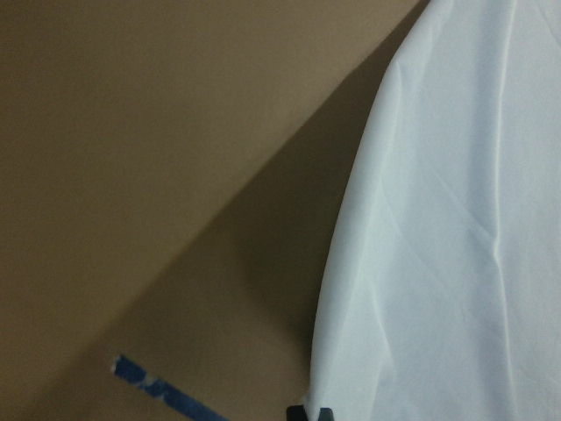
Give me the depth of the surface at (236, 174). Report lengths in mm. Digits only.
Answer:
230
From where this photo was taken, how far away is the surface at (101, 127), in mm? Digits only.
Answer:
203
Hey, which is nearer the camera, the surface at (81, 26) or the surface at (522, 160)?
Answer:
surface at (81, 26)
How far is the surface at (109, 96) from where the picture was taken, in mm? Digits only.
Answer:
204
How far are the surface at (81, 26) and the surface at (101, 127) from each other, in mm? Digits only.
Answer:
48
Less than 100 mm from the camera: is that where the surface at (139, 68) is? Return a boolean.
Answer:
false
